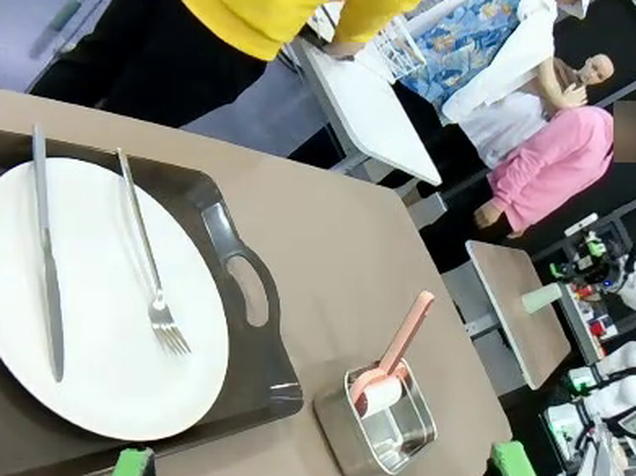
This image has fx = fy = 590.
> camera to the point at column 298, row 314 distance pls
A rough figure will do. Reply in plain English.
The camera sees the point at column 298, row 314 at a depth of 71 cm.
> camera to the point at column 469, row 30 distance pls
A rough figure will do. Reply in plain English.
The camera sees the point at column 469, row 30 at a depth of 234 cm.
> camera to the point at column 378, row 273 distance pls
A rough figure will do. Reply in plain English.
The camera sees the point at column 378, row 273 at a depth of 97 cm.
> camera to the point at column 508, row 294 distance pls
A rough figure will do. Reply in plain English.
The camera sees the point at column 508, row 294 at a depth of 224 cm.
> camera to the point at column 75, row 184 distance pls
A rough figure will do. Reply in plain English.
The camera sees the point at column 75, row 184 at a depth of 49 cm.
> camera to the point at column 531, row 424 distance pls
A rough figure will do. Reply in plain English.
The camera sees the point at column 531, row 424 at a depth of 200 cm.
